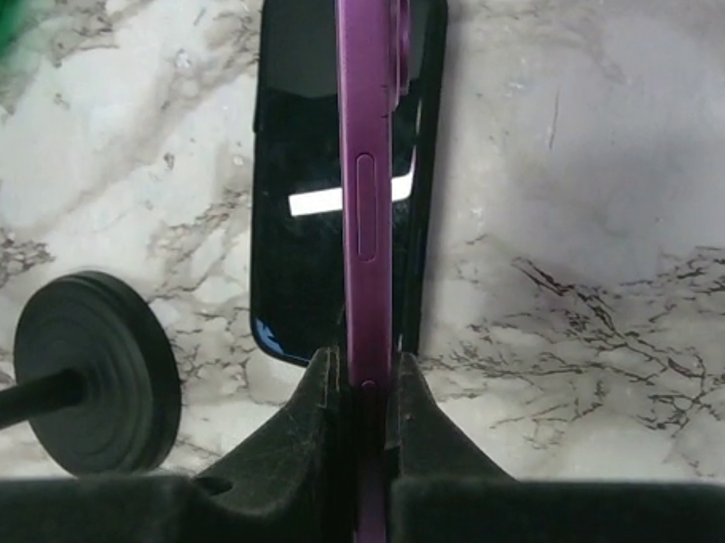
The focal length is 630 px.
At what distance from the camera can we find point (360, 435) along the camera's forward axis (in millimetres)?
118

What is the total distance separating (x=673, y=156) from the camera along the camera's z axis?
0.622 feet

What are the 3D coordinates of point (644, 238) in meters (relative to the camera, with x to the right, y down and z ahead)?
(0.091, -0.011, 0.197)

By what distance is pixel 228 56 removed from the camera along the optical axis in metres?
0.27

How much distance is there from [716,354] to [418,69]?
0.446ft

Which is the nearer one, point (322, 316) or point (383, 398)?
point (383, 398)

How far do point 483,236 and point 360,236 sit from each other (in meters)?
0.13

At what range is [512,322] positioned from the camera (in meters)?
0.22

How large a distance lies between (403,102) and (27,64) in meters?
0.23

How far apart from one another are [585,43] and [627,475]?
14.6 centimetres

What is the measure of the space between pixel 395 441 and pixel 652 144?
0.492 feet

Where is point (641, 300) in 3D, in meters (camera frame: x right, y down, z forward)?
(0.092, 0.009, 0.200)

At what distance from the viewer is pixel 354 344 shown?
0.372 ft

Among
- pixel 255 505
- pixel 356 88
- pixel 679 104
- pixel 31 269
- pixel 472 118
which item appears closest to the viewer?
pixel 255 505

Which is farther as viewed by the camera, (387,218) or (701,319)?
(701,319)

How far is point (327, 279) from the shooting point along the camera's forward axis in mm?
246

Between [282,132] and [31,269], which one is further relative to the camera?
[31,269]

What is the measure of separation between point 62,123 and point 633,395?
29.8 centimetres

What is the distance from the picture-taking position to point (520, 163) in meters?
0.21

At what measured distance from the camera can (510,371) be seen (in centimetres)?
22.5

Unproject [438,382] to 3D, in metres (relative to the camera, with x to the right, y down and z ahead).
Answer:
(0.030, 0.043, 0.240)

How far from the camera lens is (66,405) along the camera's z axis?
317 millimetres

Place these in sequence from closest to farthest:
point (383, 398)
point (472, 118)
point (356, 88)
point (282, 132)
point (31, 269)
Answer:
1. point (356, 88)
2. point (383, 398)
3. point (472, 118)
4. point (282, 132)
5. point (31, 269)
